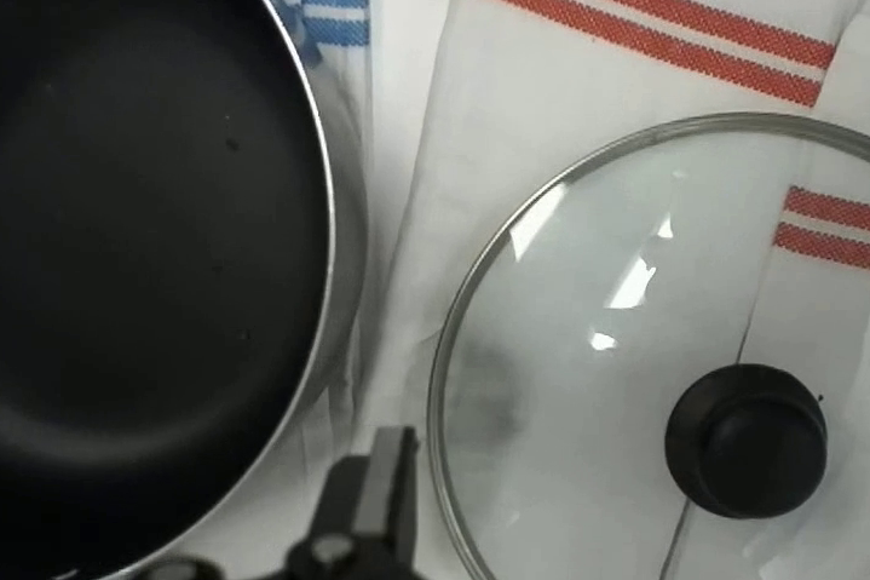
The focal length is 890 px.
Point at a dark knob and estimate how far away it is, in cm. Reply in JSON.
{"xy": [747, 420], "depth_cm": 33.0}
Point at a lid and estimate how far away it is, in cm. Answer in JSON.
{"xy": [747, 308], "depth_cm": 36.8}
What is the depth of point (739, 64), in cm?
35.3
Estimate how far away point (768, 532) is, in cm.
38.3
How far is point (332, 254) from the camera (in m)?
0.27
